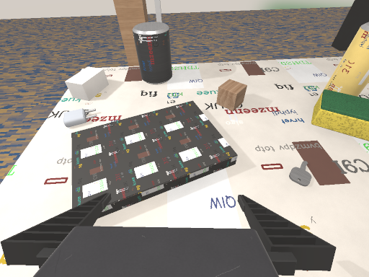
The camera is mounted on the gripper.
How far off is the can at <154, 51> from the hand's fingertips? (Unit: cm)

Approximately 31.4 cm.

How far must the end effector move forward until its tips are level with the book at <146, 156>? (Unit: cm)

Approximately 9.7 cm.

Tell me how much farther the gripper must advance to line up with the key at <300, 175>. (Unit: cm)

Approximately 8.9 cm.

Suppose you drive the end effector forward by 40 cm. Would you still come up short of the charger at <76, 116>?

No.

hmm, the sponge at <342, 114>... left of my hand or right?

Right.

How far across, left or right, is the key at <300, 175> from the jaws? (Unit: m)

Right 0.164 m.

